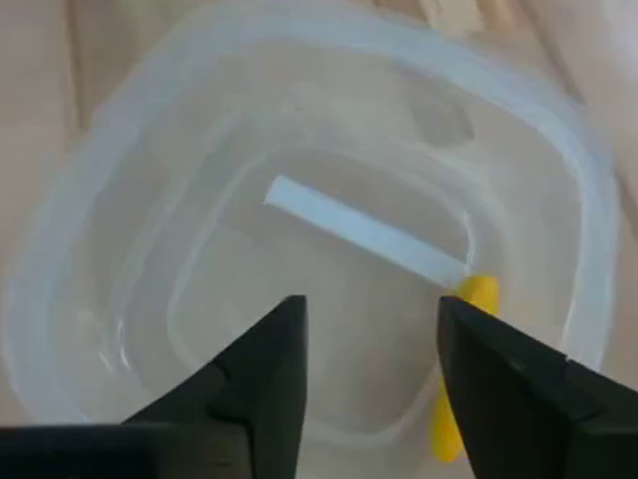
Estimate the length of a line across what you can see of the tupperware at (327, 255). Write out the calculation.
Actual size ≈ 23.0 cm
Edges: (65, 168), (606, 348)
Apparent size = sqrt((606 - 65)^2 + (348 - 168)^2) = 570 px
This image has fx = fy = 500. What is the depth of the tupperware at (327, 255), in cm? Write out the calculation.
Depth = focal length * actual size / apparent size = 500 * 23.0 / 570 = 20.2 cm
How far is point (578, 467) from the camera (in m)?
0.059
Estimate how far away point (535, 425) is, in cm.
6.8
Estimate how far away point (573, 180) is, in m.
0.204
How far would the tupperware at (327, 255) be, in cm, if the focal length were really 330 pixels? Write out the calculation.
Depth = focal length * actual size / apparent size = 330 * 23.0 / 570 = 13.3 cm
